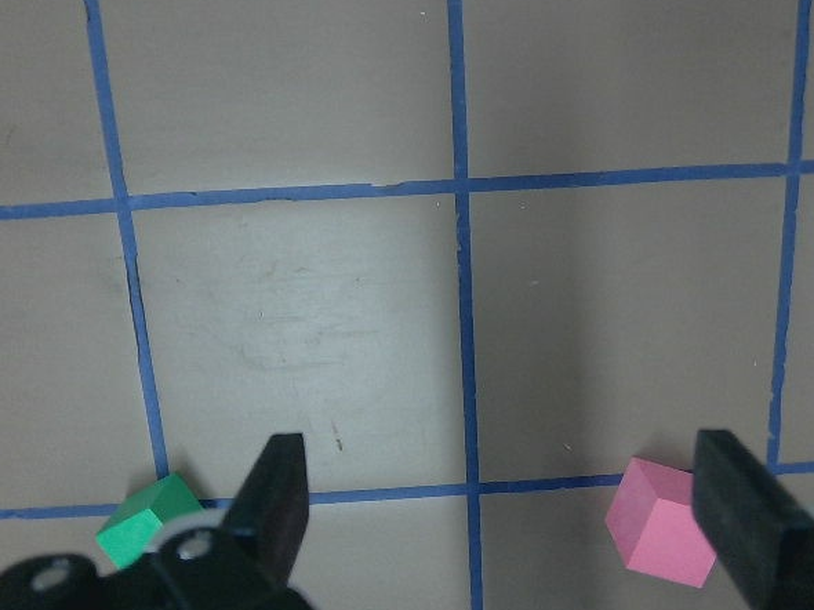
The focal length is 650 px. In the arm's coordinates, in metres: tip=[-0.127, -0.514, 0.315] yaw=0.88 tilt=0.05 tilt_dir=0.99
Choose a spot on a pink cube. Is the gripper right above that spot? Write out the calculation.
Pink cube: pixel (660, 540)
Going straight down, the gripper lands at: (455, 253)
Offset right in the picture: about 0.139 m
Offset up in the picture: about -0.201 m
Picture right, in the arm's axes = (cos(yaw), sin(yaw)) = (cos(0.88), sin(0.88)) = (0.637, 0.771)
Picture up, in the arm's axes = (-sin(yaw), cos(yaw)) = (-0.771, 0.637)
Move = offset right * picture right + offset up * picture up = 0.139 * (0.637, 0.771) + (-0.201) * (-0.771, 0.637) = (0.244, -0.021) m
Goal = tip + move = (-0.127, -0.514) + (0.244, -0.021) = (0.117, -0.535) m
Distance to move = sqrt(0.244^2 + (-0.021)^2) = 0.245 m
Lined up (within 0.02 m)? 0.245 >= 0.02, so no
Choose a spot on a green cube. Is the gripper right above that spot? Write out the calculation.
Green cube: pixel (167, 498)
Going straight down, the gripper lands at: (455, 253)
Offset right in the picture: about -0.218 m
Offset up in the picture: about -0.175 m
Picture right, in the arm's axes = (cos(yaw), sin(yaw)) = (cos(0.88), sin(0.88)) = (0.637, 0.771)
Picture up, in the arm's axes = (-sin(yaw), cos(yaw)) = (-0.771, 0.637)
Move = offset right * picture right + offset up * picture up = -0.218 * (0.637, 0.771) + (-0.175) * (-0.771, 0.637) = (-0.004, -0.280) m
Goal = tip + move = (-0.127, -0.514) + (-0.004, -0.280) = (-0.131, -0.794) m
Distance to move = sqrt((-0.004)^2 + (-0.280)^2) = 0.280 m
Lined up (within 0.02 m)? 0.280 >= 0.02, so no
